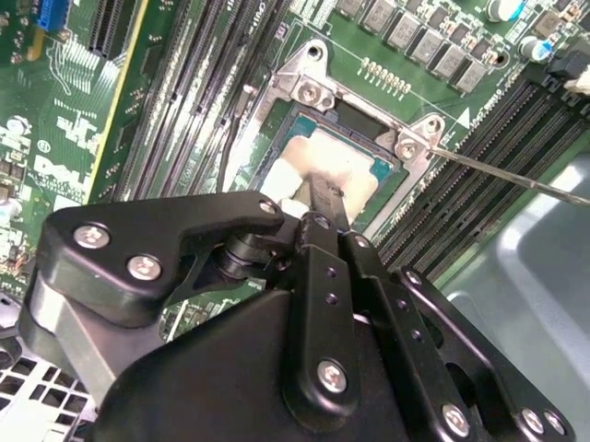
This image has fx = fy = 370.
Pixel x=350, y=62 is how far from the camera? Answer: approximately 13.7 cm
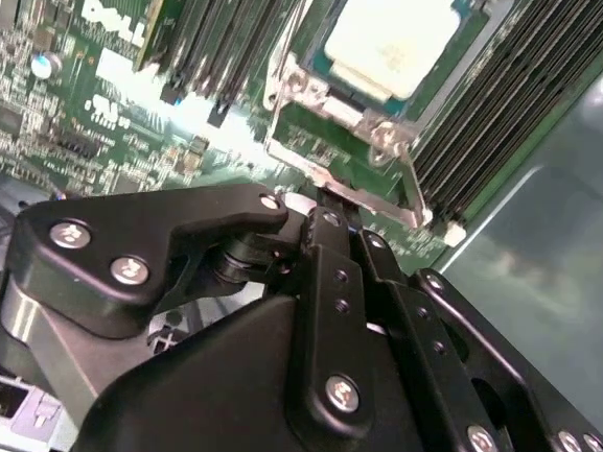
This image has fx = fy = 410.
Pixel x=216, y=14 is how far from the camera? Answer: approximately 16.3 cm
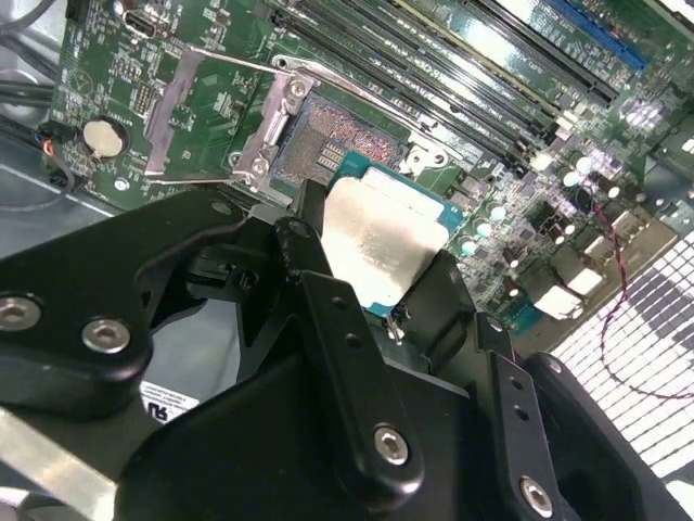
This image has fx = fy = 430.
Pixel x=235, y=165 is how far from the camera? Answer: approximately 22.3 cm
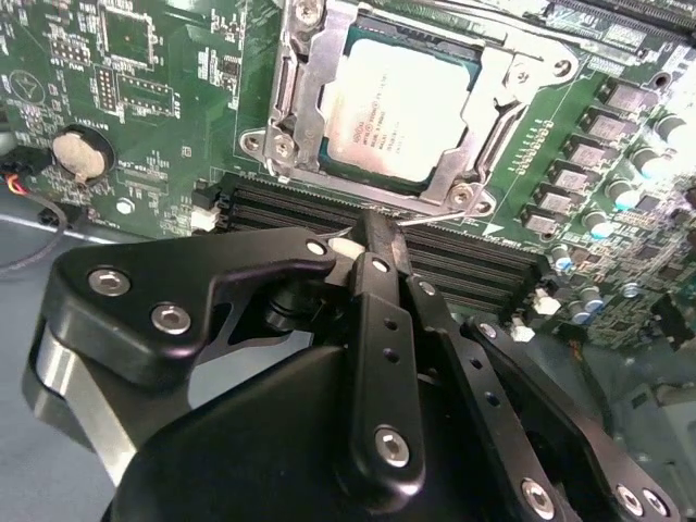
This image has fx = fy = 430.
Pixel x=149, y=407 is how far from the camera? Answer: approximately 6.6 cm
